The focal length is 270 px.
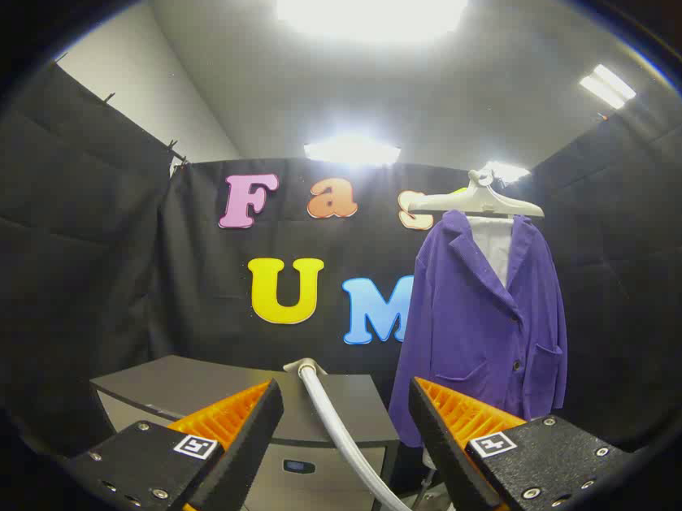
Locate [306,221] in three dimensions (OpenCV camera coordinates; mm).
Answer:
(-152, -176, 1176)

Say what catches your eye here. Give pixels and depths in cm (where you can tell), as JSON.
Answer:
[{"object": "pale hose", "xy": [345, 441], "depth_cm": 22.5}, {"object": "white hanger", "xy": [476, 201]}, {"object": "purple jacket", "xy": [487, 326], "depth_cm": 46.8}]

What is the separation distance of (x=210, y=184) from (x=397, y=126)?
2273 millimetres

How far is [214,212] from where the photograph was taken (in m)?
1.093

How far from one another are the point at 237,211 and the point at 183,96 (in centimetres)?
133.9

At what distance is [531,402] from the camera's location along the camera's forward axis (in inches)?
15.10

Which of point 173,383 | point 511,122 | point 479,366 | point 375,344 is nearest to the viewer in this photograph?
point 173,383

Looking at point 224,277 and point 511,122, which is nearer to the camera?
point 224,277

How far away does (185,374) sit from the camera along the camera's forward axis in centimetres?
43.4

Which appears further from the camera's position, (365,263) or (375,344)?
(365,263)

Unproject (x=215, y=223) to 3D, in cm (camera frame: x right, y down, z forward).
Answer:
(-55.5, -17.1, 107.8)

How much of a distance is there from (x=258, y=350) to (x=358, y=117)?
262.2 centimetres

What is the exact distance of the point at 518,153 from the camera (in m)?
2.708

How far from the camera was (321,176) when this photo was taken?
1.256 metres

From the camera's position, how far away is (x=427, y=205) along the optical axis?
0.606 m

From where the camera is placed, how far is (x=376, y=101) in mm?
2189

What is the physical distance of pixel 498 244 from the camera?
0.537m

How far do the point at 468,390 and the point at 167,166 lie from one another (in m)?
1.545
